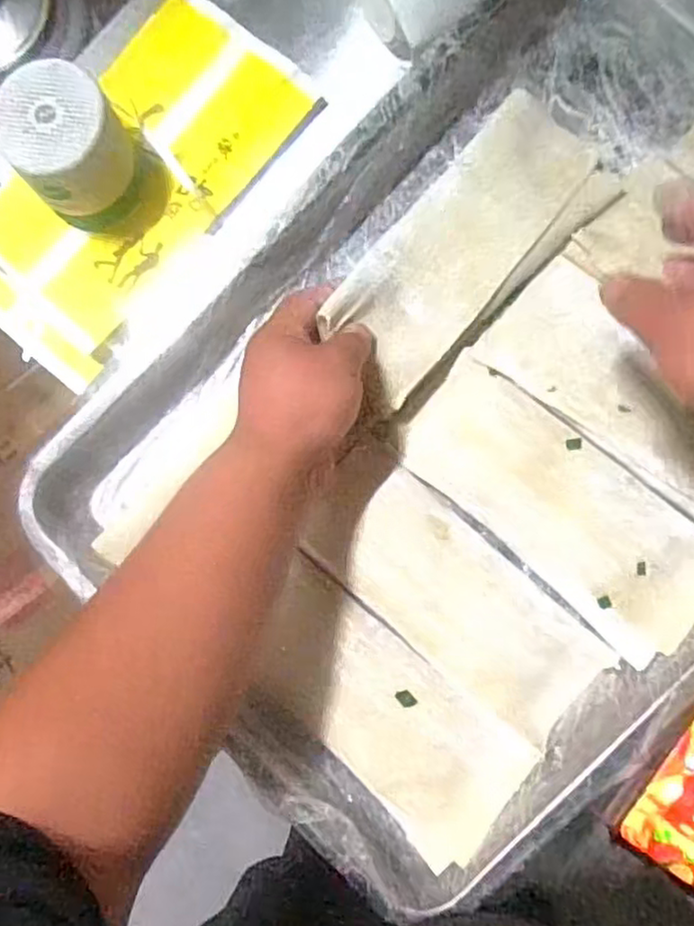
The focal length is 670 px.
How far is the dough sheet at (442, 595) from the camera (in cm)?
43.3
